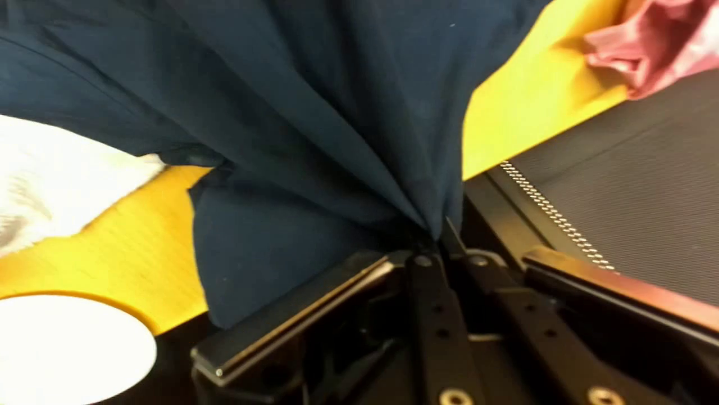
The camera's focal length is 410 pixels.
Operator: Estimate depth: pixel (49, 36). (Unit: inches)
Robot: Roughly 8.5 in
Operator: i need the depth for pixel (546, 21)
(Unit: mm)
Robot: Roughly 310 mm
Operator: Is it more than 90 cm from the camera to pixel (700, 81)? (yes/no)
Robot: No
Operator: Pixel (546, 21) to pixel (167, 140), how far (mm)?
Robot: Roughly 282 mm
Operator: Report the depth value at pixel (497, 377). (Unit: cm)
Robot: Roughly 8.5 cm
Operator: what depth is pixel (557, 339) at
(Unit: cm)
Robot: Roughly 8.4 cm
